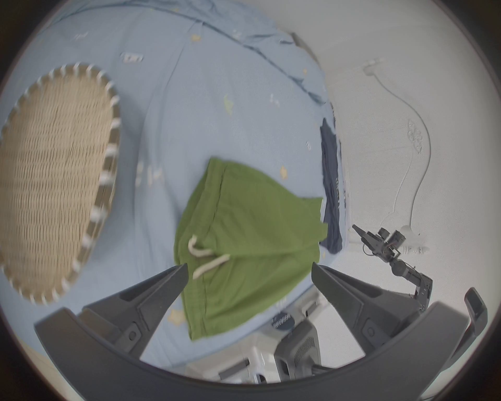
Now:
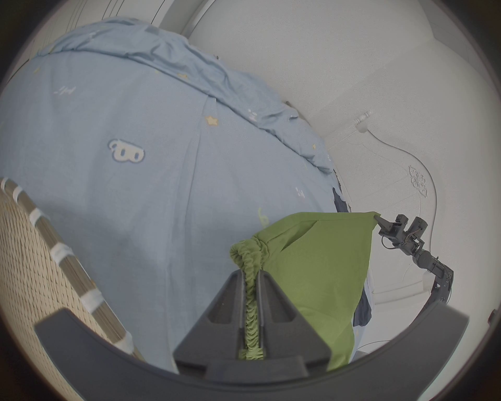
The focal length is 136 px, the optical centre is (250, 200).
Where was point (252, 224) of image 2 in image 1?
[216, 102]
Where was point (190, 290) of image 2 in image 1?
[161, 127]
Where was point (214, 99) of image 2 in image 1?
[200, 23]
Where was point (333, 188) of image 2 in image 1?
[325, 118]
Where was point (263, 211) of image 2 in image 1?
[229, 98]
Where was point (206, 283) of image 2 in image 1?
[172, 126]
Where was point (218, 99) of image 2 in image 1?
[204, 22]
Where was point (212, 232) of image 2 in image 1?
[183, 99]
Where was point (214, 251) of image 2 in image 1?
[182, 109]
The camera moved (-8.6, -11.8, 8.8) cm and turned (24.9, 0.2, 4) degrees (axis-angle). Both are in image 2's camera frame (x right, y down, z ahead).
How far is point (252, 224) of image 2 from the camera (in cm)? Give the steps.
In image 1: (216, 102)
Lens distortion: too large to triangulate
Estimated depth ≈ 21.8 cm
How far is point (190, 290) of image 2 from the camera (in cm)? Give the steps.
In image 1: (161, 127)
Lens distortion: too large to triangulate
Estimated depth ≈ 12.1 cm
